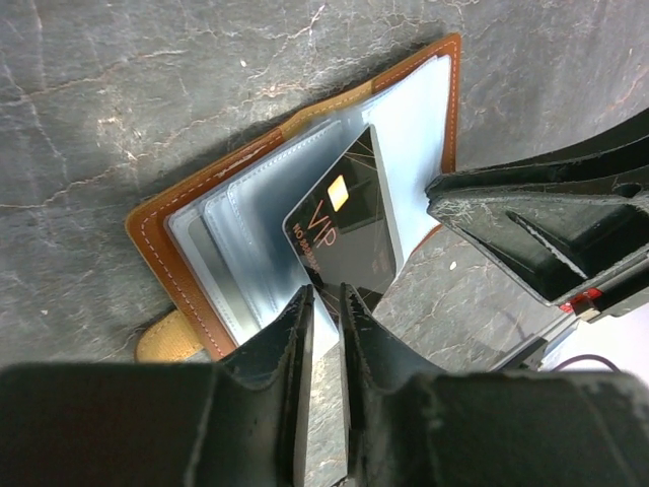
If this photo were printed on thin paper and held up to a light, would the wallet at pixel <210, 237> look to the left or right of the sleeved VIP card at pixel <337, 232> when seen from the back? Right.
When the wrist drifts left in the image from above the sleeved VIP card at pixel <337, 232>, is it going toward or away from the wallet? Toward.
